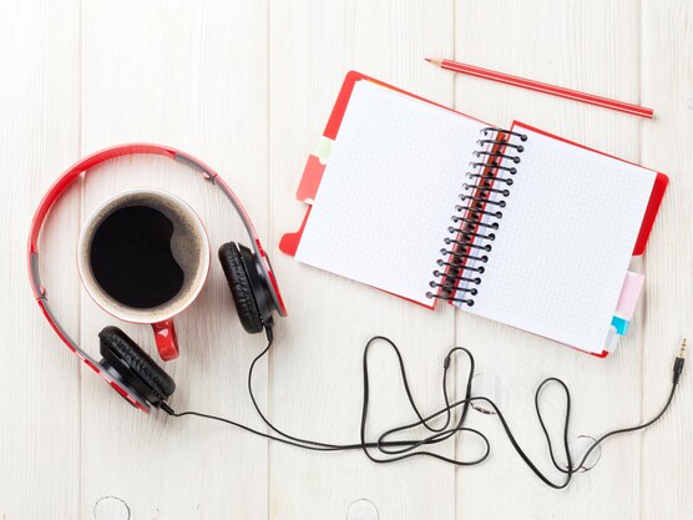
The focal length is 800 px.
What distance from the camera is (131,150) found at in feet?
2.90

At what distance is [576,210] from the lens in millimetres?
907

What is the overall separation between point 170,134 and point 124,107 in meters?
0.06

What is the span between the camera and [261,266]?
0.83 meters

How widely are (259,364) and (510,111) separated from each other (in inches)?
16.1

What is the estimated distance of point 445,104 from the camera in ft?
3.00

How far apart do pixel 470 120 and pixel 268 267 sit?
29 centimetres

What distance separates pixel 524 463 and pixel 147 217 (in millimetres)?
501

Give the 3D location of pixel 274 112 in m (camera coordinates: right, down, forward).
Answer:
(-0.08, -0.17, 0.91)

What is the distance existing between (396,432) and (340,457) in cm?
7

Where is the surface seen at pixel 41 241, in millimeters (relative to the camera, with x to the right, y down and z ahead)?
(-342, -21, 900)

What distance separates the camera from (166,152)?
87 centimetres

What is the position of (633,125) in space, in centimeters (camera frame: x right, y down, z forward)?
(33, -16, 92)

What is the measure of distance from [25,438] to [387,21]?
0.62m

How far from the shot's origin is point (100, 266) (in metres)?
0.83

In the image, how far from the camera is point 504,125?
92 cm

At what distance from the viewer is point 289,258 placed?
2.97ft

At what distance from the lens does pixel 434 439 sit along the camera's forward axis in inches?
35.4
